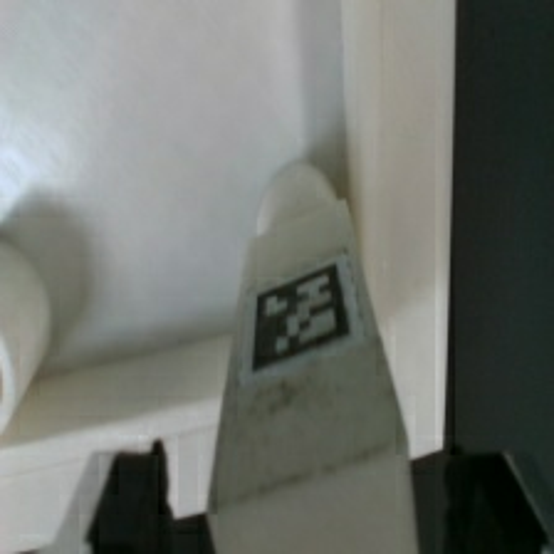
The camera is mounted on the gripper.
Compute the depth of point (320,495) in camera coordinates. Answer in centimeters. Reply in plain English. The distance between the lens and point (320,495) is 6.0 centimeters.
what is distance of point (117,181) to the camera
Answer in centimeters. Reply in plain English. Point (117,181) appears at a camera distance of 14.1 centimeters.
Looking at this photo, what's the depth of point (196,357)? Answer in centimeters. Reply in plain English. Seen from the camera, point (196,357) lies at a depth of 15.1 centimeters.
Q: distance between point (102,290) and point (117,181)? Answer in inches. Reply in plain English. The direct distance between point (102,290) and point (117,181) works out to 1.0 inches.
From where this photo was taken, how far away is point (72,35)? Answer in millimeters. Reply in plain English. The depth of point (72,35) is 130 millimeters.
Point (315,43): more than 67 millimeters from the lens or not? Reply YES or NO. YES
